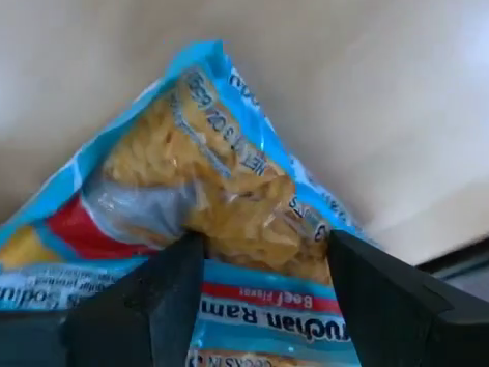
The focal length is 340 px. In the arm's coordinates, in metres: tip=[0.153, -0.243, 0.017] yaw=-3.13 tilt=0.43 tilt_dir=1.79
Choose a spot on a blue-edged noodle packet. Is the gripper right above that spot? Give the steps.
Blue-edged noodle packet: at (180, 202)
Where the gripper would land: (265, 242)
Offset right in the picture ~ -0.026 m
Offset up in the picture ~ 0.013 m
Picture right, in the arm's axes = (cos(yaw), sin(yaw)) = (cos(-3.13), sin(-3.13)) = (-1.000, -0.012)
Picture up, in the arm's axes = (-sin(yaw), cos(yaw)) = (0.012, -1.000)
Move = offset right * picture right + offset up * picture up = -0.026 * (-1.000, -0.012) + 0.013 * (0.012, -1.000) = (0.026, -0.013) m
Target = tip + move = (0.153, -0.243) + (0.026, -0.013) = (0.179, -0.256) m
Distance to move = sqrt(0.026**2 + (-0.013)**2) = 0.029 m
Lined up (within 0.02 m)? 0.029 >= 0.02, so no
